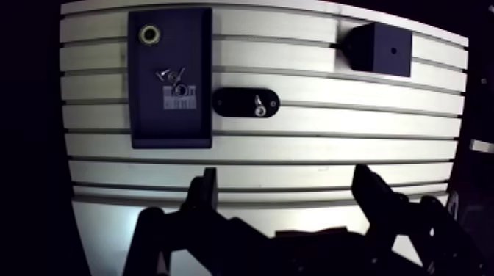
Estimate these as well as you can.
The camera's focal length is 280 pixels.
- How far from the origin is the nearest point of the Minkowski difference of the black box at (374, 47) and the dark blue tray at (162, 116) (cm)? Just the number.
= 20.9
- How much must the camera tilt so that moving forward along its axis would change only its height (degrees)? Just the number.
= 16
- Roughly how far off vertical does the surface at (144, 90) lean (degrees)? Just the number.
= 87
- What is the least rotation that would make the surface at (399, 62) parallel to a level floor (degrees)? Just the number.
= 1
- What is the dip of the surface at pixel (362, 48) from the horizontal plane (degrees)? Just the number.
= 84
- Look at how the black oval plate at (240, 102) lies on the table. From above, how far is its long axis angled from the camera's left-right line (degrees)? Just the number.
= 1
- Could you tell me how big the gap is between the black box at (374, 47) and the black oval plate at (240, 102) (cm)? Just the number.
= 13.0
